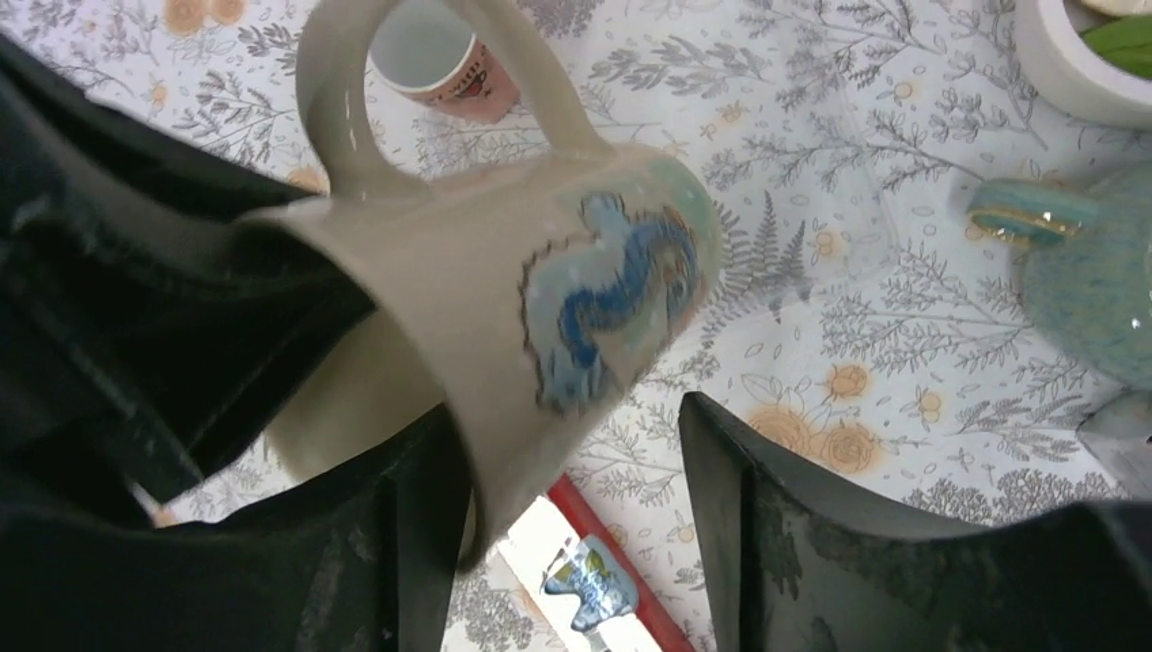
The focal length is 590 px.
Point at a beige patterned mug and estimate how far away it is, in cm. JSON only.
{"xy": [534, 264], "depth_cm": 12.6}
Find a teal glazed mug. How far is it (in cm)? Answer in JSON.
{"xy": [1082, 230], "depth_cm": 25.6}
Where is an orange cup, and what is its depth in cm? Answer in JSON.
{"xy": [438, 67], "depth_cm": 30.6}
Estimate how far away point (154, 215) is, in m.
0.085
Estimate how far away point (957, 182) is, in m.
0.327
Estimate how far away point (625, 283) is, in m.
0.146
